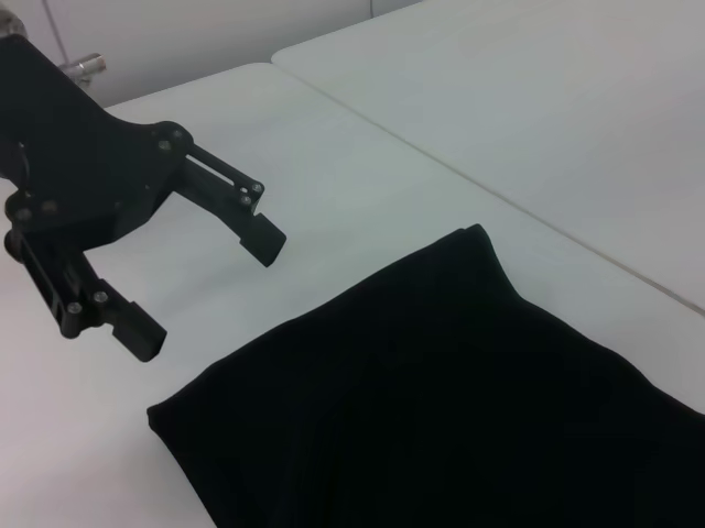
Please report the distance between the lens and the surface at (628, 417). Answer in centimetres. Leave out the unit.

35.8

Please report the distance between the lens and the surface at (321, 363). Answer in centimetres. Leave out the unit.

41.3

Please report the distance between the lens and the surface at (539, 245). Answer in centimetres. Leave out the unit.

48.8

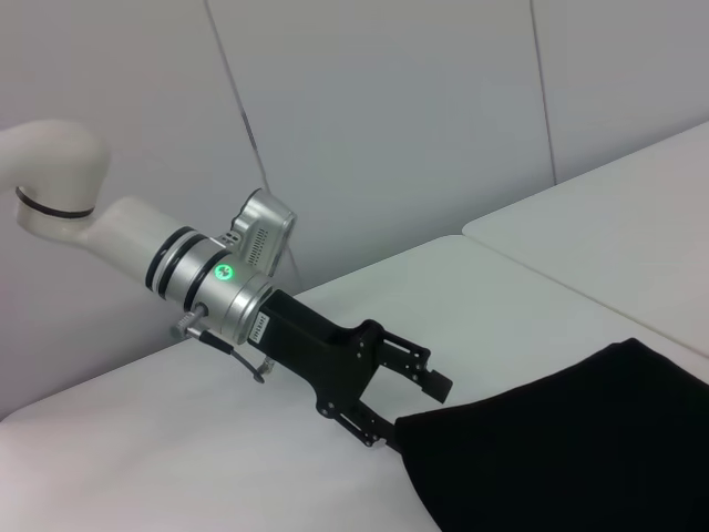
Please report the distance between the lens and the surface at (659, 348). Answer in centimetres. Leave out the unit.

55.9

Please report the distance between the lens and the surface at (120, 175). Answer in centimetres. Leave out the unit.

79.4

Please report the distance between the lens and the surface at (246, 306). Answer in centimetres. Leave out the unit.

48.1

